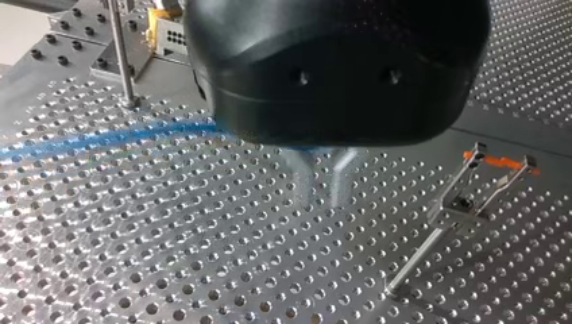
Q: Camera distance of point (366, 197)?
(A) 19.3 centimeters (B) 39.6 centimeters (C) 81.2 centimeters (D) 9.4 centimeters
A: (B) 39.6 centimeters
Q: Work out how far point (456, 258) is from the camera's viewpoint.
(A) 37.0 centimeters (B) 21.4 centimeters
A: (A) 37.0 centimeters
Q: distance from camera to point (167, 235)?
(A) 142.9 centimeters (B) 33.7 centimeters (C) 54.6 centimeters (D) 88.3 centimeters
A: (B) 33.7 centimeters
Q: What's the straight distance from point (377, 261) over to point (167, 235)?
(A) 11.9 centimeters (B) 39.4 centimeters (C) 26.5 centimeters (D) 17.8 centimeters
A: (D) 17.8 centimeters
